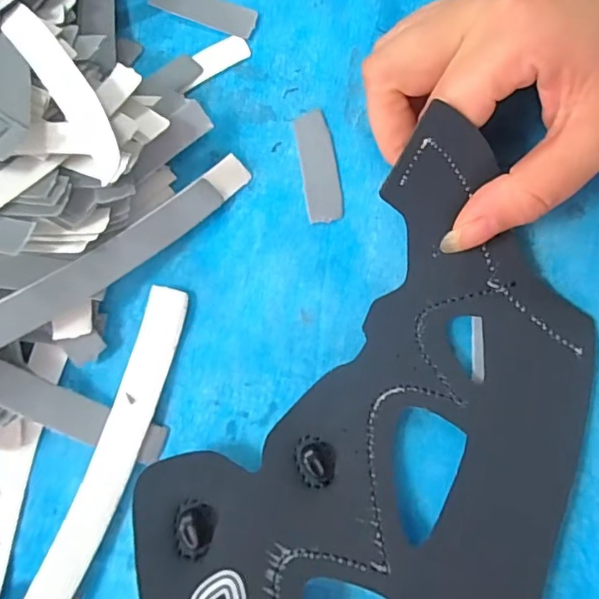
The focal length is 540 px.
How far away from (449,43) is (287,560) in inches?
6.79

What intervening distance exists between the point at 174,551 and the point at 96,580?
0.033m

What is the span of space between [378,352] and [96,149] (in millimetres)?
118

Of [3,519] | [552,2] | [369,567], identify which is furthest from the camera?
[3,519]

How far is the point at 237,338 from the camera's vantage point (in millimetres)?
205

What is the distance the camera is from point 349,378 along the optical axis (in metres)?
0.192

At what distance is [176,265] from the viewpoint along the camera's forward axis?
209 millimetres

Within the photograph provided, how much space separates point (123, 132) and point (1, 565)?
151mm

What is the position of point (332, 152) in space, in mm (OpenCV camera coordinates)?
(13, -59, 209)

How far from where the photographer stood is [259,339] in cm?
20.4

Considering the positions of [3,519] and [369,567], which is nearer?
[369,567]

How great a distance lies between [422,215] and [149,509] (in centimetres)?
13.0

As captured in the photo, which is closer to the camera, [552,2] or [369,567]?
[552,2]

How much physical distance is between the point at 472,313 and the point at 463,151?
57mm

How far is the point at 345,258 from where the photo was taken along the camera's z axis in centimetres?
20.2

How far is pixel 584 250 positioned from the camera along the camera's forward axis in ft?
0.617

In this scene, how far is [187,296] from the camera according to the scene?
0.206m

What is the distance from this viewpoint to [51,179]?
0.626ft

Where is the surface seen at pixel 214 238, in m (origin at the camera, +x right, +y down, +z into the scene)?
(-0.032, -0.025, 0.209)

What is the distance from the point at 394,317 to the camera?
192mm

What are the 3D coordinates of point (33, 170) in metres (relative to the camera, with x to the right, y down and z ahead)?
(-0.092, -0.046, 0.192)

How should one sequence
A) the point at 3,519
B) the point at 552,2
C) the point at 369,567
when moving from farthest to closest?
1. the point at 3,519
2. the point at 369,567
3. the point at 552,2

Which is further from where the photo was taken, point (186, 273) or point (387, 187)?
point (186, 273)
